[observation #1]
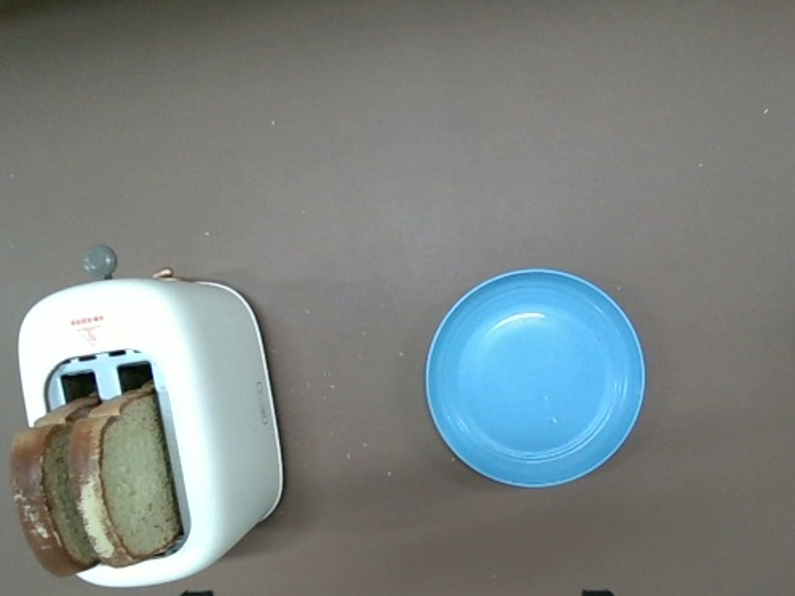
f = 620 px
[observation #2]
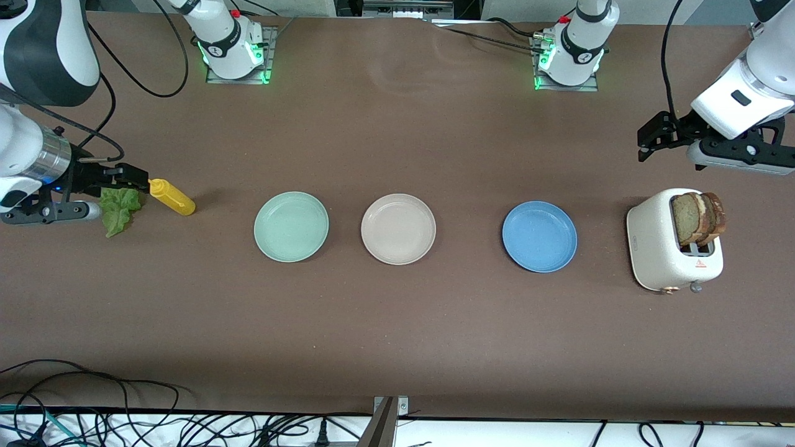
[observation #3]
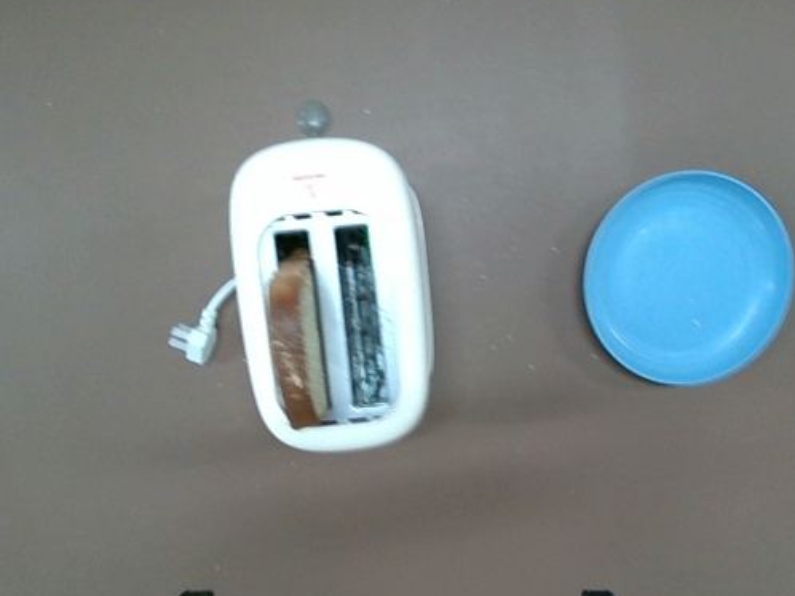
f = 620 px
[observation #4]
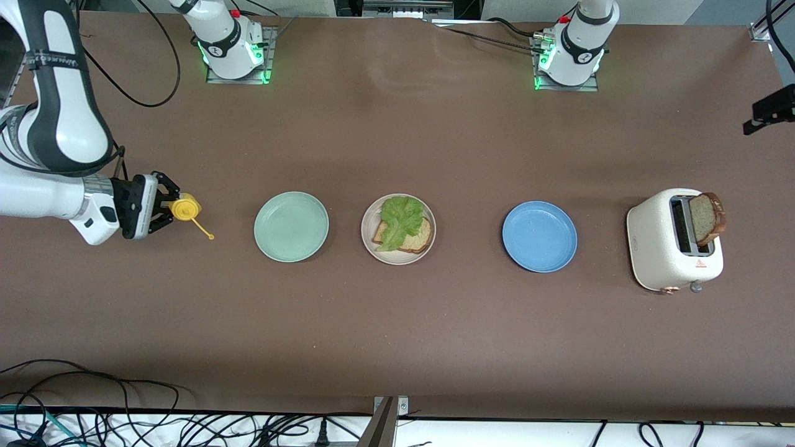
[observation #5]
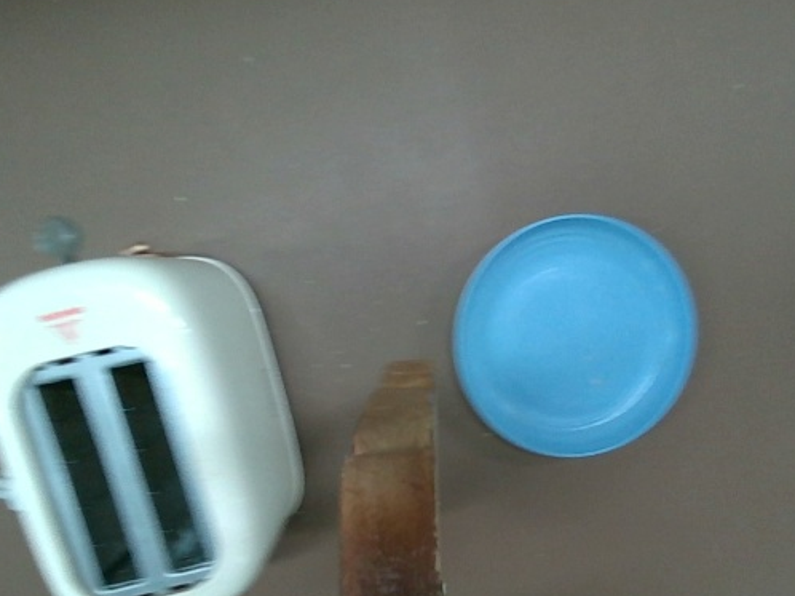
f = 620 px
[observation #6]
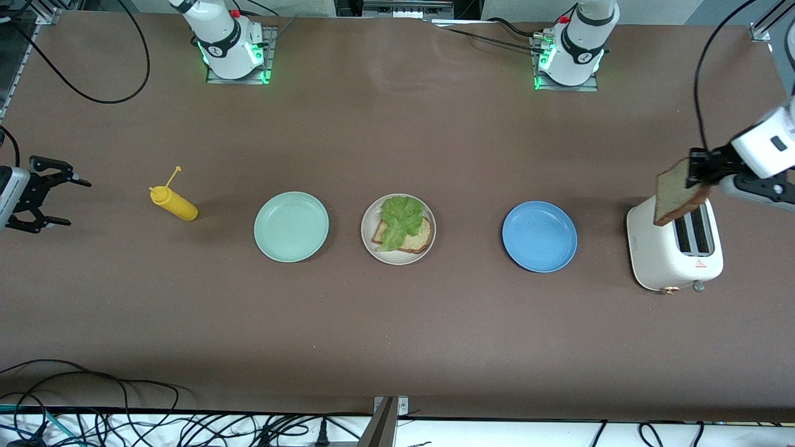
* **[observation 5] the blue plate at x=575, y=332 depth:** 52.3 cm
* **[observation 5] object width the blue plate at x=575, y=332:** 20.5 cm
